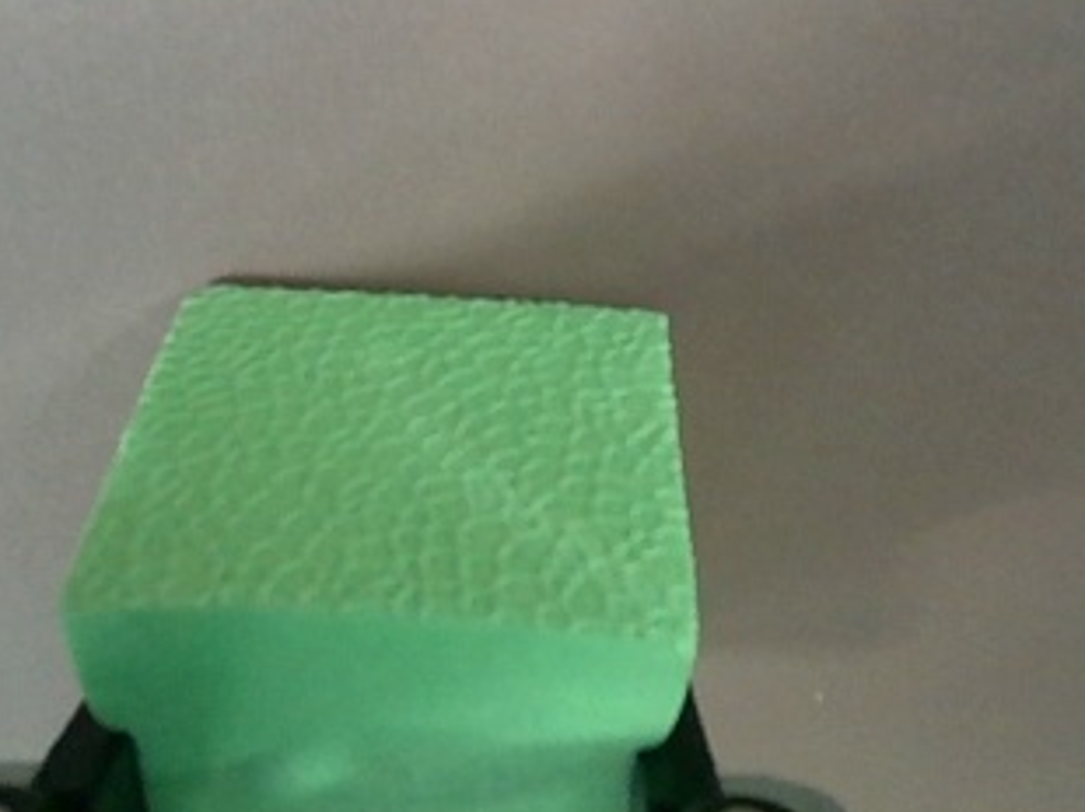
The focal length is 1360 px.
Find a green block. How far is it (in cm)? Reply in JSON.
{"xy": [383, 603], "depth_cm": 12.7}
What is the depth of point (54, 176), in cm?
17.2
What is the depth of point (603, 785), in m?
0.133
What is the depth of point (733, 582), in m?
0.195
